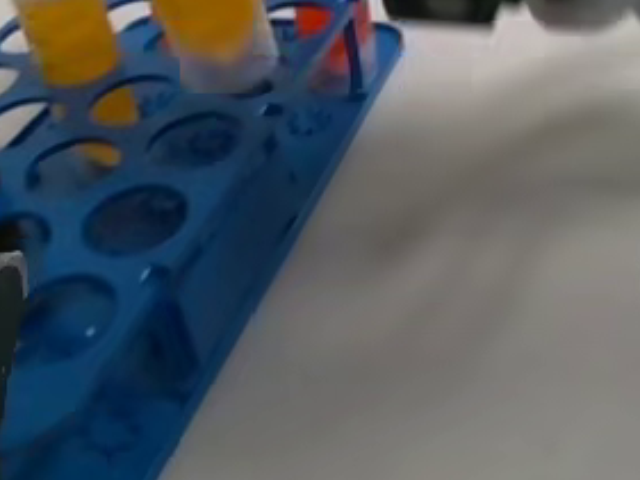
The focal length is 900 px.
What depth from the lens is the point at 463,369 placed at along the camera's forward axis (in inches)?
9.14

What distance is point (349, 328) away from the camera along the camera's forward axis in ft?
0.82

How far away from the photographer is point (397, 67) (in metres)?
0.35

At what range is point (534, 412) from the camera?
0.718 ft

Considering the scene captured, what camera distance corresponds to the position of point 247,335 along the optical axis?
0.834 ft

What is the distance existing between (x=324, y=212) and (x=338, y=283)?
35mm

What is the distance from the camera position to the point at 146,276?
21.3cm

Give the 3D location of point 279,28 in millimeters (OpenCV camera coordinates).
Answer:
(-14, -74, 309)

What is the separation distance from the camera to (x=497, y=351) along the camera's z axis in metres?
0.23

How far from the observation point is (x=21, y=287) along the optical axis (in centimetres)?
10.1

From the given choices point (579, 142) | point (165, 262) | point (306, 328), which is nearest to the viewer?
point (165, 262)

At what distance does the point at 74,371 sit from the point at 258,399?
0.06 m

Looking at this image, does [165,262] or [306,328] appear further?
[306,328]

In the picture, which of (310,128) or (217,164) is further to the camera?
(310,128)

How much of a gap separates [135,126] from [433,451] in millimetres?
129

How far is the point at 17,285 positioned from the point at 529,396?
0.504 ft

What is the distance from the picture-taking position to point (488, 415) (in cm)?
22.1

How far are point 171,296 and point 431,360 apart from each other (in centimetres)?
7.0

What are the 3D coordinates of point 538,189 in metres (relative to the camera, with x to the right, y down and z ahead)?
(0.068, -0.016, 0.281)

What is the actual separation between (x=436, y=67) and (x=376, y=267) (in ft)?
0.37

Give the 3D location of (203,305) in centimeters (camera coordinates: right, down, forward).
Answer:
(-3.1, 1.8, 24.3)

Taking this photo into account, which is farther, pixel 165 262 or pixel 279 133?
pixel 279 133

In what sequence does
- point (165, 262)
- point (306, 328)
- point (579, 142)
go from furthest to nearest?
point (579, 142) → point (306, 328) → point (165, 262)
